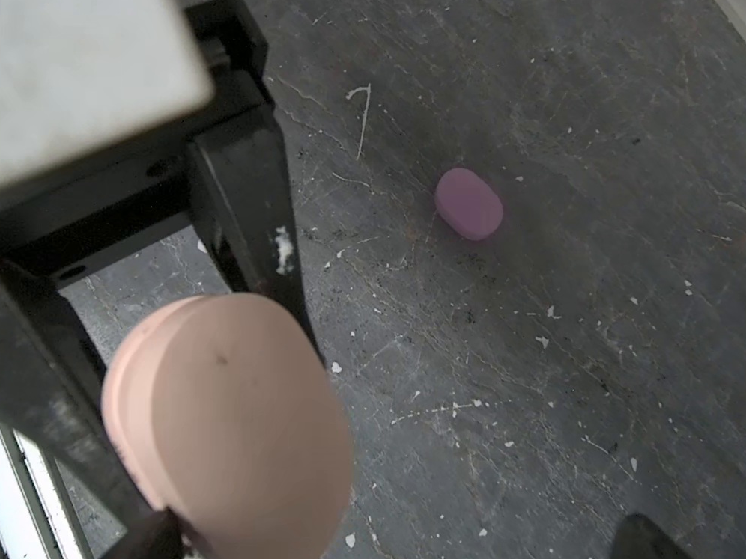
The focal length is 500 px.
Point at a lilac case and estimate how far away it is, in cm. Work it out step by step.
Pixel: (469, 204)
Edge pixels: (440, 176), (495, 231)
Apparent size = √((495 − 440)² + (231 − 176)²) = 78 px
Real size ≈ 6.1 cm
Depth = focal length × real size ÷ apparent size = 500 × 6.1 ÷ 78 = 39.1 cm
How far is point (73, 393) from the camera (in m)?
0.106
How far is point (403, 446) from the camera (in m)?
0.377
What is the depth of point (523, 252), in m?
0.426
